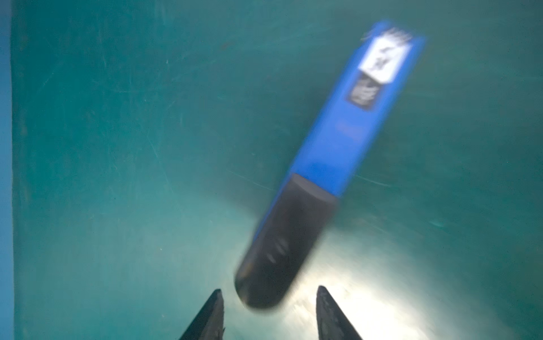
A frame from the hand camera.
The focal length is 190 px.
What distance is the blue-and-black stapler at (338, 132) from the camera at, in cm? Approximately 9.6 cm.
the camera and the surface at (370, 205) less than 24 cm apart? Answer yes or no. Yes
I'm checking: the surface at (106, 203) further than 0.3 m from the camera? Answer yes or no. No
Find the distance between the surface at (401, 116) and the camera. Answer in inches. 4.9 in, roughly.
